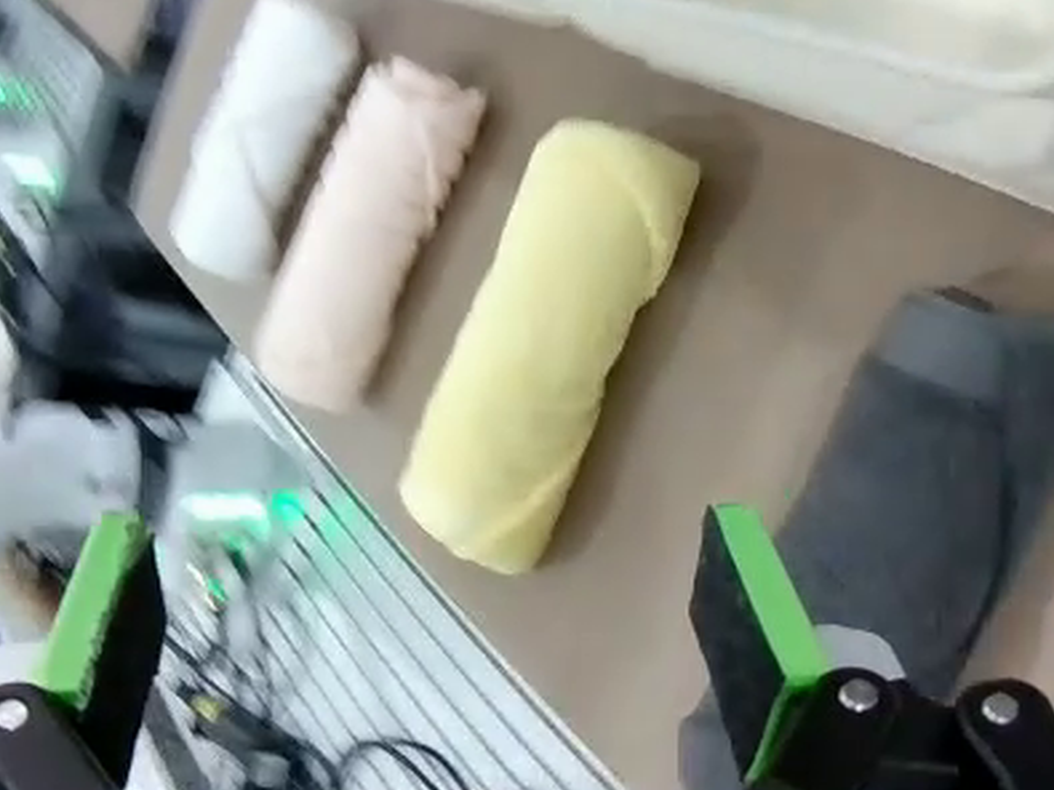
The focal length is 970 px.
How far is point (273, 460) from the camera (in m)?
0.960
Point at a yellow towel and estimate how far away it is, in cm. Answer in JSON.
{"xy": [599, 209], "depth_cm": 41.5}
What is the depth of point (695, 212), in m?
0.446
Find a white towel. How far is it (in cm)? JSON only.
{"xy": [297, 54], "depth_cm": 66.0}
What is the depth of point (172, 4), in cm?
174.0
